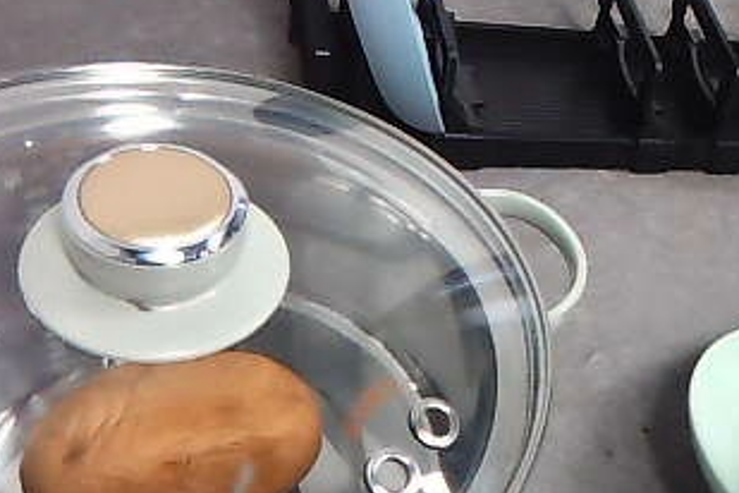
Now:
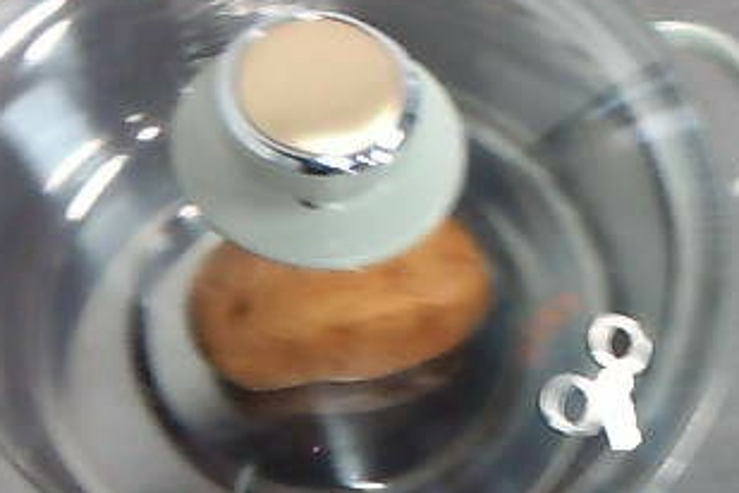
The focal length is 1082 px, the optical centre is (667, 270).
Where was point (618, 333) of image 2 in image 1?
[436, 413]
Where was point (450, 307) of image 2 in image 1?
[282, 439]
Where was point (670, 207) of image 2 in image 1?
[488, 332]
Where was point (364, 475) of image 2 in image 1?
out of view
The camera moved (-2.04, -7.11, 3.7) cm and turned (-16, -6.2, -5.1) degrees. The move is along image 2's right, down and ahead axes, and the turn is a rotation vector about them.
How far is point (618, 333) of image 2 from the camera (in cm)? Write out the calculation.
Same point in image 1: (436, 413)
Lens distortion: small
With the camera's turn undone = (436, 413) rotated by (16, 6.2, 5.1) degrees = (558, 93)
Shift in y = 93 - 333 = -240 px
Pixels from centre = 93 - 270 = -177 px
Depth = (focal length * move down - pixels from centre * move ahead) / shift = (1082 * (-7.11) - (-177) * 3.7) / (-240) = (-7693.02 - (-654.9)) / (-240) = -7038.12 / (-240) = 29.3 cm
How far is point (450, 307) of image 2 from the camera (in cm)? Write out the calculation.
Same point in image 1: (282, 439)
Lens distortion: small
With the camera's turn undone = (282, 439) rotated by (16, 6.2, 5.1) degrees = (410, 106)
Shift in y = 106 - 307 = -201 px
Pixels from centre = 106 - 270 = -164 px
Depth = (focal length * move down - pixels from centre * move ahead) / shift = (1082 * (-7.11) - (-164) * 3.7) / (-201) = (-7693.02 - (-606.8)) / (-201) = -7086.22 / (-201) = 35.3 cm
